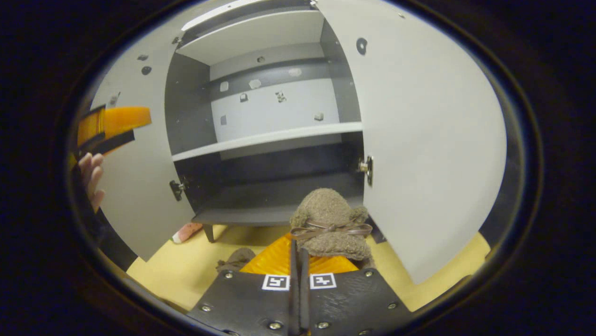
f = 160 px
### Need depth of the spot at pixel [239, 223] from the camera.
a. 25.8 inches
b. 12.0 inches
b

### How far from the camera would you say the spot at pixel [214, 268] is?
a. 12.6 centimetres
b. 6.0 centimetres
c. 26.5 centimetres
c

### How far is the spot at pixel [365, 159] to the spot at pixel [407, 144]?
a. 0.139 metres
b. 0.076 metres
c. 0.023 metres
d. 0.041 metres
a

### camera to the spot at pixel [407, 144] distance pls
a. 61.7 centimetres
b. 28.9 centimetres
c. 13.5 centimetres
c

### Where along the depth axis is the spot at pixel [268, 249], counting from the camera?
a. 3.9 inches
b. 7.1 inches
a

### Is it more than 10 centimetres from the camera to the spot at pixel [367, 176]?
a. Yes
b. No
a

